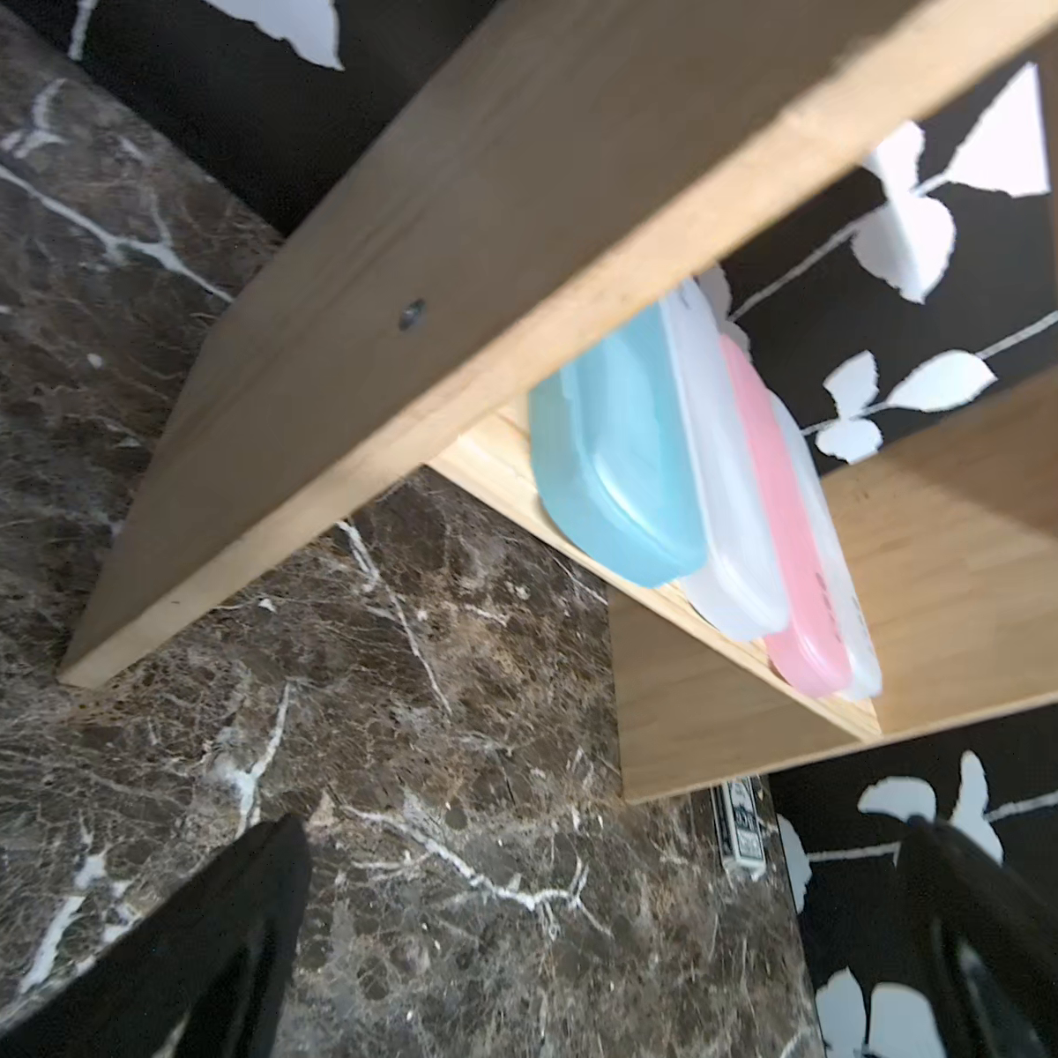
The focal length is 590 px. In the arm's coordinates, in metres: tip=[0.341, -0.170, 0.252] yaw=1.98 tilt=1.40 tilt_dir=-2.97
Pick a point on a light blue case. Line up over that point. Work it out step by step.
Light blue case: at (608, 438)
Going straight down, the gripper lands at: (24, 1015)
Error right in the picture ≈ 0.002 m
Error up in the picture ≈ 0.108 m
Picture right, in the arm's axes = (cos(yaw), sin(yaw)) = (cos(1.98), sin(1.98)) = (-0.398, 0.917)
Picture up, in the arm's axes = (-sin(yaw), cos(yaw)) = (-0.917, -0.398)
Move = error right · picture right + error up · picture up = 0.002 · (-0.398, 0.917) + 0.108 · (-0.917, -0.398) = (-0.100, -0.041) m
Target = tip + move = (0.341, -0.170) + (-0.100, -0.041) = (0.241, -0.211) m
Length of the move = √((-0.100)² + (-0.041)²) = 0.108 m
Lined up before moving (within 0.02 m)? 0.108 ≥ 0.02, so no
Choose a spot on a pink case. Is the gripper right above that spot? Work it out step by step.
Pink case: at (808, 651)
Going straight down, the gripper lands at: (24, 1015)
Error right in the picture ≈ 0.155 m
Error up in the picture ≈ 0.120 m
Picture right, in the arm's axes = (cos(yaw), sin(yaw)) = (cos(1.98), sin(1.98)) = (-0.398, 0.917)
Picture up, in the arm's axes = (-sin(yaw), cos(yaw)) = (-0.917, -0.398)
Move = error right · picture right + error up · picture up = 0.155 · (-0.398, 0.917) + 0.120 · (-0.917, -0.398) = (-0.172, 0.094) m
Target = tip + move = (0.341, -0.170) + (-0.172, 0.094) = (0.169, -0.076) m
Length of the move = √((-0.172)² + 0.094²) = 0.196 m
Lined up (within 0.02 m)? 0.196 ≥ 0.02, so no
